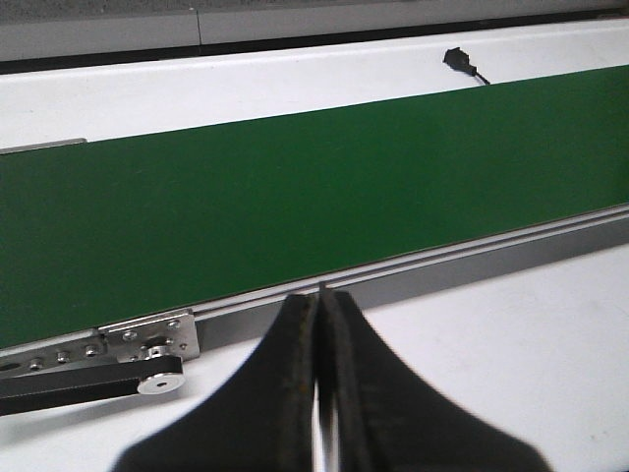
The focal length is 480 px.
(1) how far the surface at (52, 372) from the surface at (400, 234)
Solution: 22.6cm
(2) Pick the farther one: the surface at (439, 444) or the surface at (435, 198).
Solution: the surface at (435, 198)
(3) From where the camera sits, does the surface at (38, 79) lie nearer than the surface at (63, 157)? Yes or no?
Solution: no
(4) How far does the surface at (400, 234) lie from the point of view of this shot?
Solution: 33.1cm
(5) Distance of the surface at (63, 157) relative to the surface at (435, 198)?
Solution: 26.9cm
